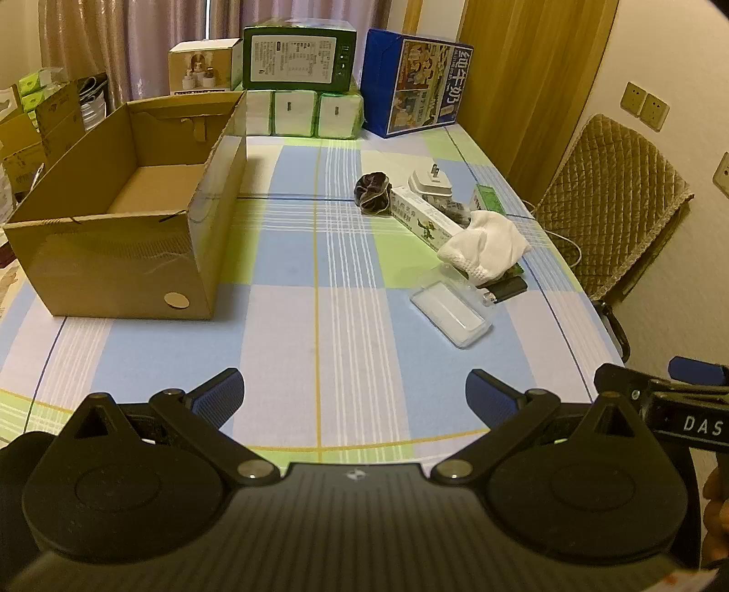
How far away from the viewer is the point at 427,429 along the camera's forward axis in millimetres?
274

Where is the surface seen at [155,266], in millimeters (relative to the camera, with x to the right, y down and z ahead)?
(-170, -19, 252)

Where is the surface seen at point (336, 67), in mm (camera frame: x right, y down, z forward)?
(-34, -404, 528)

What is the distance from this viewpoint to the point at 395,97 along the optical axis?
60.2 cm

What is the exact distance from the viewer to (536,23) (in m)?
0.616

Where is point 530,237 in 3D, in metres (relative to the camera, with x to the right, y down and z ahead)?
(0.286, -0.083, 0.503)

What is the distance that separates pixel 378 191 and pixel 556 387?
33.7cm

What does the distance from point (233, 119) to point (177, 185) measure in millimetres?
170

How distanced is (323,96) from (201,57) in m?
0.259

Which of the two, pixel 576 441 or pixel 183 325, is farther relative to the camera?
pixel 183 325

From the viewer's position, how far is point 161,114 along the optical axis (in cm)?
43.1

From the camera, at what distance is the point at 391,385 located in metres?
0.301

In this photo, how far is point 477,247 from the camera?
1.234 ft

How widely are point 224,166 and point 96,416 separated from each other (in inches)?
13.41

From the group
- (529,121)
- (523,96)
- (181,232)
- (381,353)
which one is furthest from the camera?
(529,121)

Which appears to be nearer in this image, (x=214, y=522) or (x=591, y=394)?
(x=214, y=522)

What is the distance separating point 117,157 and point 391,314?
477 millimetres

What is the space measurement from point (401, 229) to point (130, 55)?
167.2 centimetres

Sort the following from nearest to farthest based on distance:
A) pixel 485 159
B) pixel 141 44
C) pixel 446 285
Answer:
1. pixel 446 285
2. pixel 485 159
3. pixel 141 44

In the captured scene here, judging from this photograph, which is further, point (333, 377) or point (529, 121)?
point (529, 121)

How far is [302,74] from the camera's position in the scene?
1.742 ft

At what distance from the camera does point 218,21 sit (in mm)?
1074

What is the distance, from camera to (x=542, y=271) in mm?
449
